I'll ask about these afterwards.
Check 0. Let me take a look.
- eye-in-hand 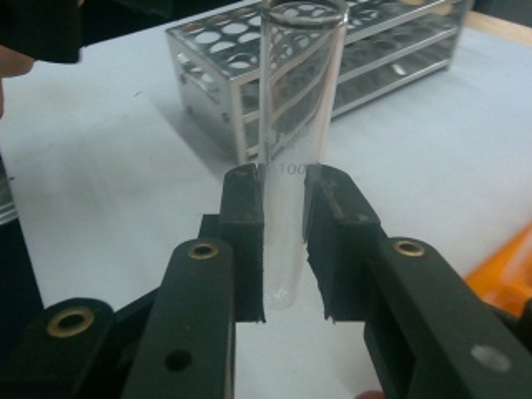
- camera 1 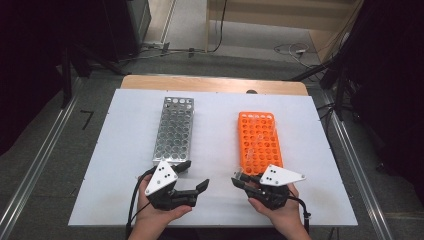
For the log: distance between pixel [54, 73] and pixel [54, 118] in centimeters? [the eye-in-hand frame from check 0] My estimate is 9.5cm.
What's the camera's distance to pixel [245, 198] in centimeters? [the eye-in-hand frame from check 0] Pixel [245, 198] sits about 8.6cm away.
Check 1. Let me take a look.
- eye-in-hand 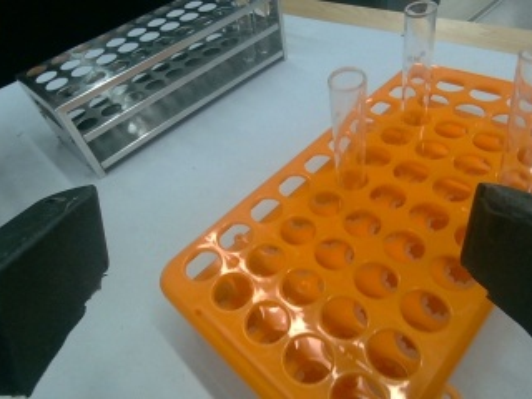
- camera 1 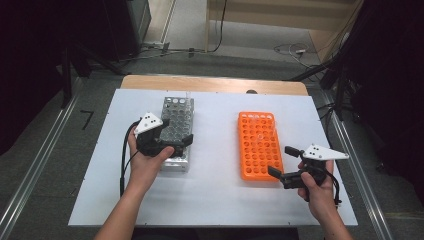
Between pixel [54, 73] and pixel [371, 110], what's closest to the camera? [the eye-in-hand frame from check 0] Pixel [371, 110].
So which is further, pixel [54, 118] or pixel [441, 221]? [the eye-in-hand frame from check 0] Pixel [54, 118] is deeper.
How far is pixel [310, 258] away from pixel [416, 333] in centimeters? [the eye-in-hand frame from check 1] It's about 5.3cm.
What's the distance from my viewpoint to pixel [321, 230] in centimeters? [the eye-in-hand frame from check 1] Around 17.9cm.
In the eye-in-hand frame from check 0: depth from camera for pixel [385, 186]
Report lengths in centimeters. 25.4cm, roughly.
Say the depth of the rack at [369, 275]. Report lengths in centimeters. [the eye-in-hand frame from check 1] Around 16.2cm.
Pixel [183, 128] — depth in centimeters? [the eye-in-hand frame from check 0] 31.1cm, roughly.
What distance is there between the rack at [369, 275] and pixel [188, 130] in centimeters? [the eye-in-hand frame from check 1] Best guess: 24.0cm.
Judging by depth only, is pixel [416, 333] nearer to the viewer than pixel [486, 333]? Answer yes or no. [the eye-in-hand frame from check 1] yes
